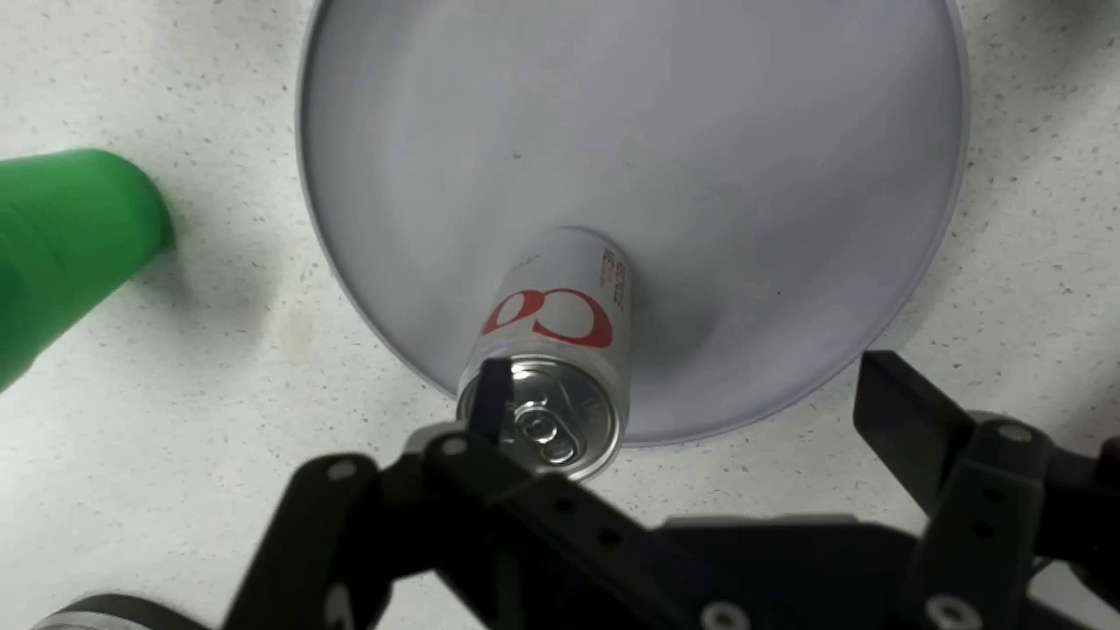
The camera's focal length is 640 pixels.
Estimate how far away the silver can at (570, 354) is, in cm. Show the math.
True span ≈ 5.1 cm
Edge pixels: (486, 321), (629, 378)
Span in the image = √((629 − 486)² + (378 − 321)²) = 154 px
Distance from the camera = focal length × true span ÷ span in the image = 640 × 5.1 ÷ 154 = 21.2 cm
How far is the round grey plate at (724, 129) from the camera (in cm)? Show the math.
True span ≈ 26.3 cm
Edge pixels: (316, 222), (947, 222)
Span in the image = 947 − 316 = 631 px
Distance from the camera = focal length × true span ÷ span in the image = 640 × 26.3 ÷ 631 = 26.7 cm
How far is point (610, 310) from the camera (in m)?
0.226
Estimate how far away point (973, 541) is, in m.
0.084
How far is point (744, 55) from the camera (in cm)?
24.1
